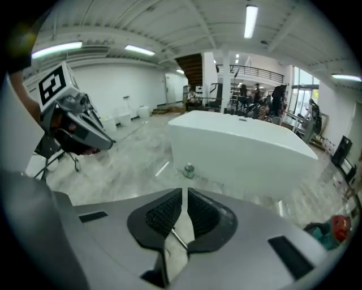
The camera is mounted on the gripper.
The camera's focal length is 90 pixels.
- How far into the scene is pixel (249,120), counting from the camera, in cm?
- Approximately 91.0 centimetres
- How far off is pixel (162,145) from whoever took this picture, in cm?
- Approximately 156.9 centimetres
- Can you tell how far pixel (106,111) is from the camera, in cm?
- Approximately 254.5 centimetres
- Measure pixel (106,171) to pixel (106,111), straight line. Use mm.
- Approximately 2939 millimetres
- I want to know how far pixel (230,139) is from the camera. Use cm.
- Approximately 59.4 centimetres
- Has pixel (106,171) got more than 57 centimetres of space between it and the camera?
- Yes
